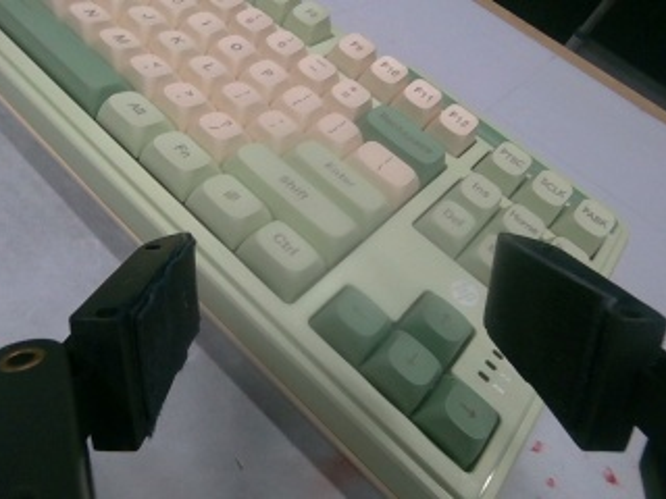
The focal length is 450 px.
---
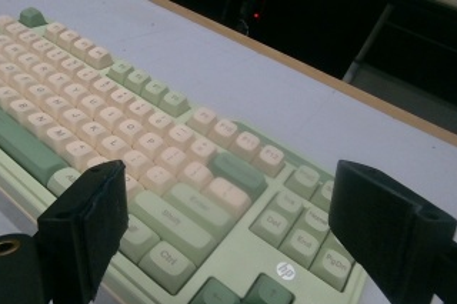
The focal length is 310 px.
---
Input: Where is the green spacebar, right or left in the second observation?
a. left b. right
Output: a
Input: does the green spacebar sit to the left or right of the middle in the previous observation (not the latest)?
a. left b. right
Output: a
